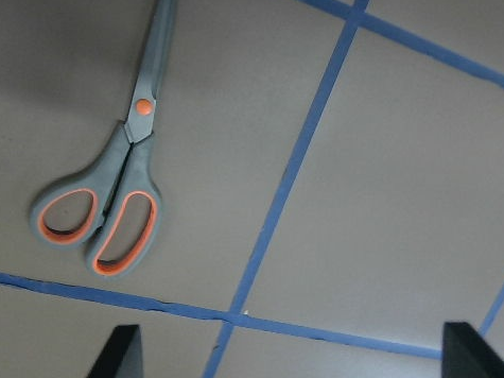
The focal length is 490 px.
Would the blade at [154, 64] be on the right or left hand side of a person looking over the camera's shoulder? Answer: left
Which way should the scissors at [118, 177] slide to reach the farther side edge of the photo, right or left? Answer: right
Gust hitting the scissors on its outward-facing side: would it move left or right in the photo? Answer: right
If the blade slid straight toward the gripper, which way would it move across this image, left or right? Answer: right
